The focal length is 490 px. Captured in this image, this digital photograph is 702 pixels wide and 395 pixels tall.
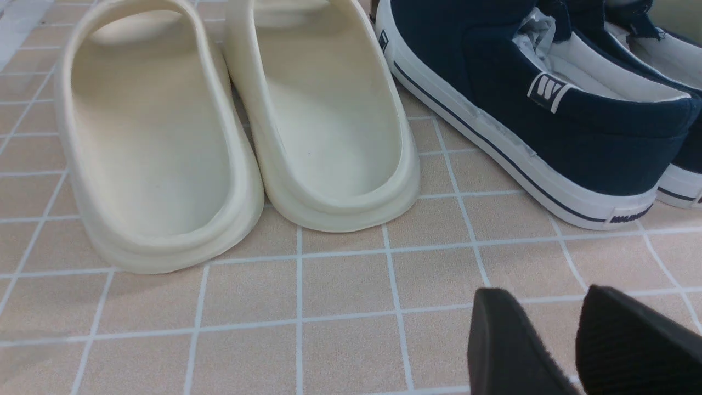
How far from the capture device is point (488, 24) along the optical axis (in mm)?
295

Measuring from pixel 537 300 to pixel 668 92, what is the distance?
129 mm

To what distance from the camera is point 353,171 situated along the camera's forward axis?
0.29m

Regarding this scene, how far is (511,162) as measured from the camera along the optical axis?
301 mm

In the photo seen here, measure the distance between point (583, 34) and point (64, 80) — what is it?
0.32 meters

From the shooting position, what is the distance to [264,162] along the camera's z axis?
292mm

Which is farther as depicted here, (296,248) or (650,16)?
(650,16)

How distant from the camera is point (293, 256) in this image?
10.53 inches

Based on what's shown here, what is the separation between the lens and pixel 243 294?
25.0 centimetres

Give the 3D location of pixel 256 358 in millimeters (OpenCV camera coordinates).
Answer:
(-44, 71, 227)

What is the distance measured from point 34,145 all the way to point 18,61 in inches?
4.92

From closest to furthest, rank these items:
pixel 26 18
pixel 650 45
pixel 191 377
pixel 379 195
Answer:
1. pixel 191 377
2. pixel 379 195
3. pixel 650 45
4. pixel 26 18

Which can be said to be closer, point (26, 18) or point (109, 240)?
point (109, 240)

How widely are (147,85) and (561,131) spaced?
26.2cm

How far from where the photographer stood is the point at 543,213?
292 millimetres

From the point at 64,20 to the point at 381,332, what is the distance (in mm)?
422

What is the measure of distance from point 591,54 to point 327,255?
201mm

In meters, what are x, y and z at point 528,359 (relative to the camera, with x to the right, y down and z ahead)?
(0.031, 0.028, 0.088)

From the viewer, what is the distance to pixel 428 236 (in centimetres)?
27.9

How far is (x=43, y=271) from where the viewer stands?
26.0cm

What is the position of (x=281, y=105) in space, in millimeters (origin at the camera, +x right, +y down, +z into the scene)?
(-48, -65, 327)

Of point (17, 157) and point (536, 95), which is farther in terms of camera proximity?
point (17, 157)

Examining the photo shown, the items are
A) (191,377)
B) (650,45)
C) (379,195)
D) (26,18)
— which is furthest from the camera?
(26,18)
